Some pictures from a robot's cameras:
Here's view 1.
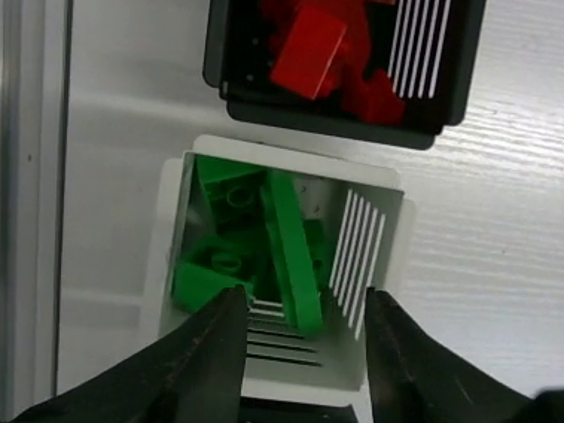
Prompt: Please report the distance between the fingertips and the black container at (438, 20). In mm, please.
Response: about 121 mm

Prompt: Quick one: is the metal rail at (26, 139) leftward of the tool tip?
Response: yes

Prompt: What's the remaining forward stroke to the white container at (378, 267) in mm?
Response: about 44 mm

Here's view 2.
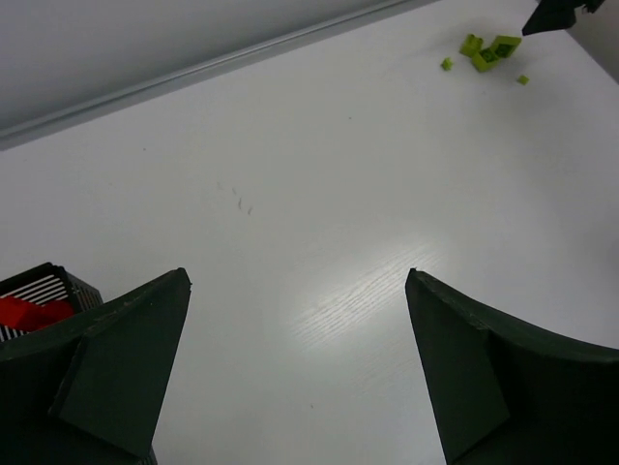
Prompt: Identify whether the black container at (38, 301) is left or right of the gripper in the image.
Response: left

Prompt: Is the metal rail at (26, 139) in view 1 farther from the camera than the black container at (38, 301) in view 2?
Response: no

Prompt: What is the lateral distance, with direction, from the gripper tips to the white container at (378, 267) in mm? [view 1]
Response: right 25 mm

